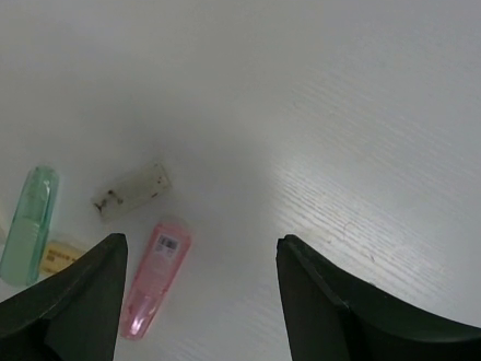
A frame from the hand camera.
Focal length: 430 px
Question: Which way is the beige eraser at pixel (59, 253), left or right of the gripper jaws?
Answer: left

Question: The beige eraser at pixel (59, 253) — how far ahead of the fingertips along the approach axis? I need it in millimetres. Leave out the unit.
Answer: 78

